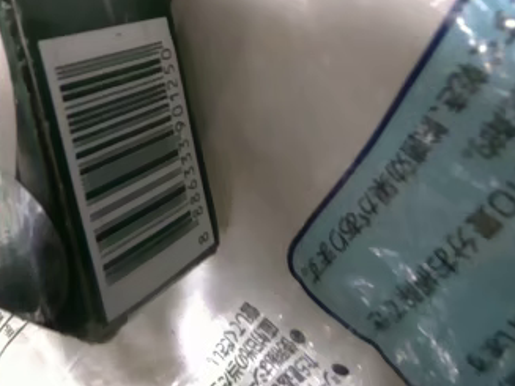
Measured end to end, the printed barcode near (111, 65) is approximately three centimetres.
